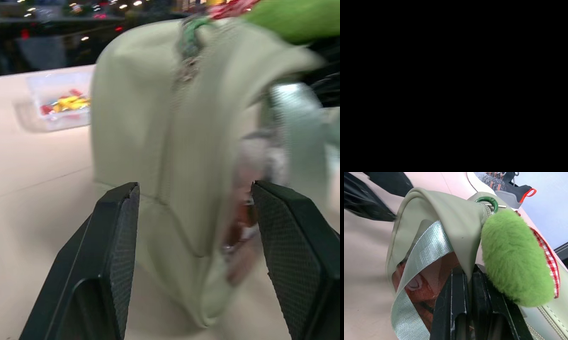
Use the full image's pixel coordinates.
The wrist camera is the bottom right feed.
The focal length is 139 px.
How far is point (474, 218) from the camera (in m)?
0.08
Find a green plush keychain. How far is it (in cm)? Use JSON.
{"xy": [516, 263], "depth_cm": 5.6}
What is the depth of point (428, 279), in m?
0.13
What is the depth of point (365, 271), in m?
0.18
